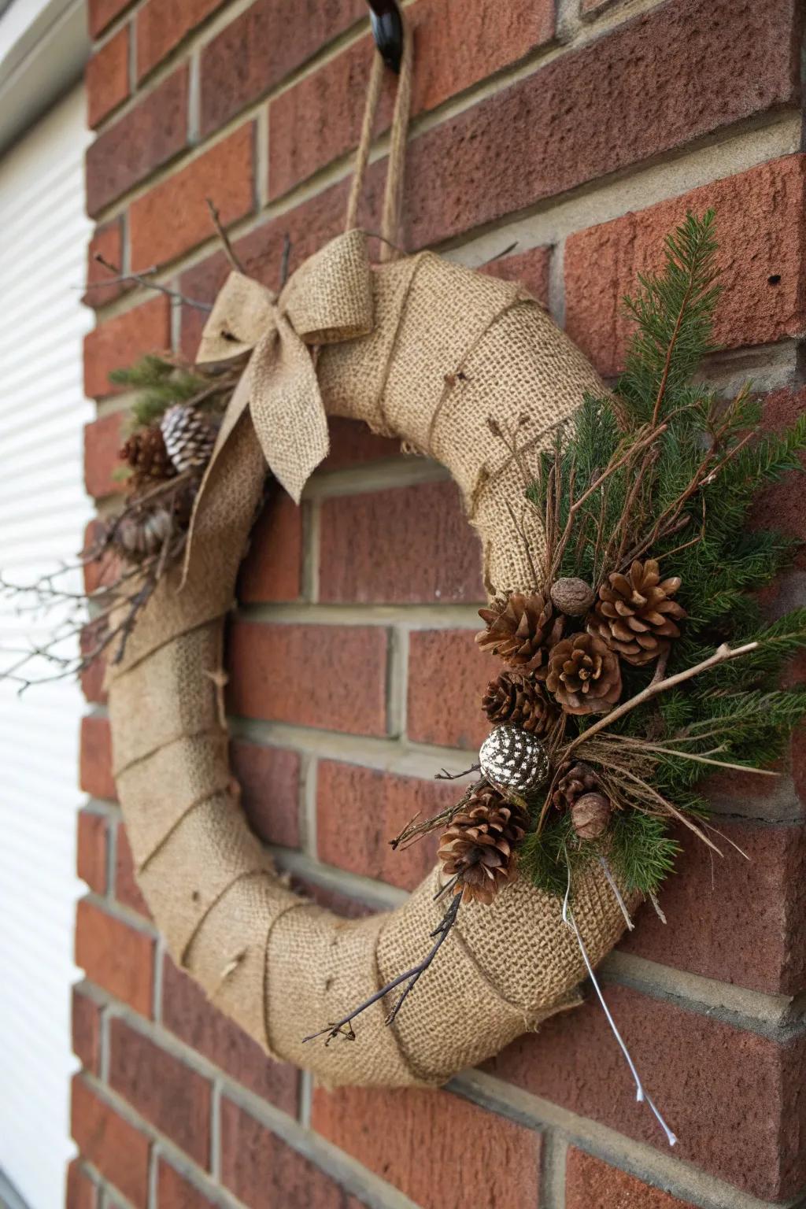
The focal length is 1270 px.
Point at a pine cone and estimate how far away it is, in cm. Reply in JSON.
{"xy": [482, 845], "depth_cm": 58.7}
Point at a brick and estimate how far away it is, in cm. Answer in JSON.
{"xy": [309, 674], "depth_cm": 88.3}
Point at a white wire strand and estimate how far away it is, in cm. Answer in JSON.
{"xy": [607, 1012], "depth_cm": 52.8}
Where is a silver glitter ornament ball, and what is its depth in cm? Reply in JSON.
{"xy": [514, 759], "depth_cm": 58.2}
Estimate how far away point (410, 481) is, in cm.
79.3
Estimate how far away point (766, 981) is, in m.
0.594
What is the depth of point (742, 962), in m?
0.603
